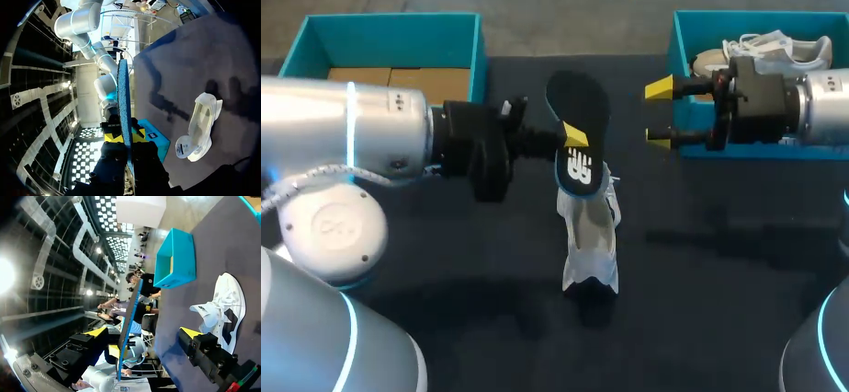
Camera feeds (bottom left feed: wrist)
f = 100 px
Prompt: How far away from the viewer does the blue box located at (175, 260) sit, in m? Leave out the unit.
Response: 0.408

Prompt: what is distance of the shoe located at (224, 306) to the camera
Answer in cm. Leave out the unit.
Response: 15.8

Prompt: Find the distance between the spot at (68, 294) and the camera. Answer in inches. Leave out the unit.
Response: 199.8

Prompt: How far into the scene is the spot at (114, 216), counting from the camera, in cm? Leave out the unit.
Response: 490.6

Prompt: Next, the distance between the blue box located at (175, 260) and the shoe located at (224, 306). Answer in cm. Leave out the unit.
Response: 31.6

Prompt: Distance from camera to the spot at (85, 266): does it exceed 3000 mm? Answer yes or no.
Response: yes

